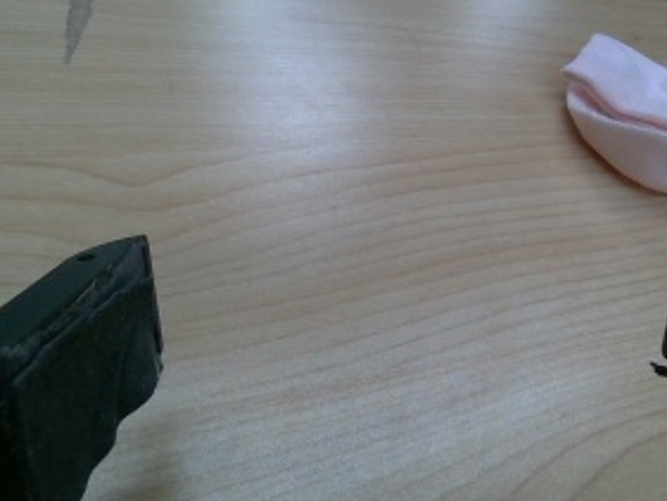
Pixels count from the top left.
the camera and the surface at (632, 24) less than 60 cm apart?
=> Yes
What depth does the camera see the surface at (200, 354) at? (Unit: cm)
=> 12.3 cm
Taking 9 cm as the threshold, is the surface at (525, 402) beyond it from the camera?
=> Yes
Where along the depth axis is the surface at (162, 449), counting from the camera? (Unit: cm)
=> 10.8 cm
